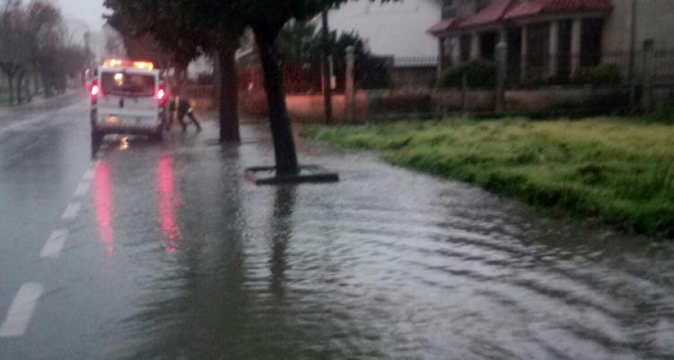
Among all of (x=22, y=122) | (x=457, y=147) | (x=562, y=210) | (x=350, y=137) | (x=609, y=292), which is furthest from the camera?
(x=22, y=122)

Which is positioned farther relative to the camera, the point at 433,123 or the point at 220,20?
the point at 433,123

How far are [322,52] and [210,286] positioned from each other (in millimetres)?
22086

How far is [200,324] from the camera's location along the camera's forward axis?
24.6 ft

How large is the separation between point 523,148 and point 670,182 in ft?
18.4

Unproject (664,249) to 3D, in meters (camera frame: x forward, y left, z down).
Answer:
(10.00, -3.12, 0.66)

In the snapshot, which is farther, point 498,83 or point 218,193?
point 498,83

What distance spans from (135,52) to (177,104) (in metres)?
24.2

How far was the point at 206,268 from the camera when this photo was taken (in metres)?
9.57

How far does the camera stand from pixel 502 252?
1017cm

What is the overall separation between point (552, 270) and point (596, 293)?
0.97 metres

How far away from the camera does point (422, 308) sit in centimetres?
790

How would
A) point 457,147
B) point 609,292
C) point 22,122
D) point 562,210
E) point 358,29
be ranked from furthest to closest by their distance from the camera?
point 358,29
point 22,122
point 457,147
point 562,210
point 609,292

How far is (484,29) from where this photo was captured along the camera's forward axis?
4156 cm

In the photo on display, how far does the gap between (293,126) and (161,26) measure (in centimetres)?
1429

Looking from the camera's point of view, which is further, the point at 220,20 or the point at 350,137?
the point at 350,137

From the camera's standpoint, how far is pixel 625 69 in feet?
102

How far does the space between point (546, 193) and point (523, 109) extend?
1828 centimetres

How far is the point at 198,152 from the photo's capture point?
73.6 ft

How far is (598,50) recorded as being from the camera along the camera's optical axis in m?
35.8

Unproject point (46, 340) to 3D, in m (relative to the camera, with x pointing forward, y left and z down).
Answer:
(7.15, 1.98, 1.09)

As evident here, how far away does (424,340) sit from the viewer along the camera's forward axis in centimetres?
702

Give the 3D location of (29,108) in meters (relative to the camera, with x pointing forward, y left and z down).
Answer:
(59.56, 17.43, -4.05)
